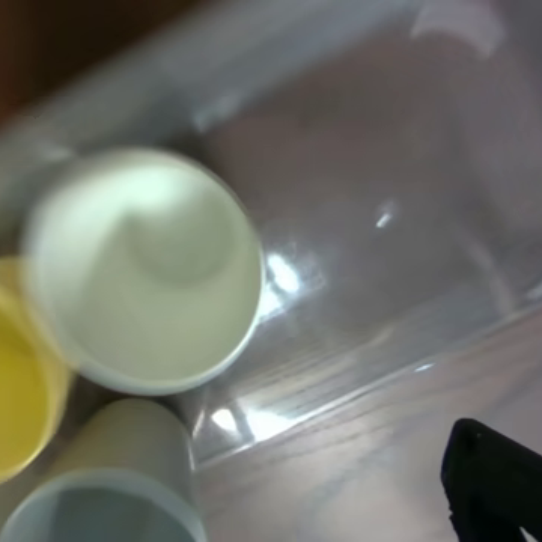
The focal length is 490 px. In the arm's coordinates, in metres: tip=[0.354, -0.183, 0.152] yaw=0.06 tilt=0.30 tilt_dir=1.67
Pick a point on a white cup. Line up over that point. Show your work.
White cup: pixel (145, 277)
Going straight down, the gripper lands at: (203, 334)
Offset right in the image ≈ -0.021 m
Offset up in the image ≈ 0.017 m
Image right, in the arm's axes = (cos(yaw), sin(yaw)) = (cos(0.06), sin(0.06)) = (0.998, 0.060)
Image up, in the arm's axes = (-sin(yaw), cos(yaw)) = (-0.060, 0.998)
Move = offset right · image right + offset up · image up = -0.021 · (0.998, 0.060) + 0.017 · (-0.060, 0.998) = (-0.022, 0.016) m
New position = tip + move = (0.354, -0.183) + (-0.022, 0.016) = (0.332, -0.167) m
Length of the move = √((-0.022)² + 0.016²) = 0.027 m
Lined up already (within 0.02 m)? 0.027 ≥ 0.02, so no
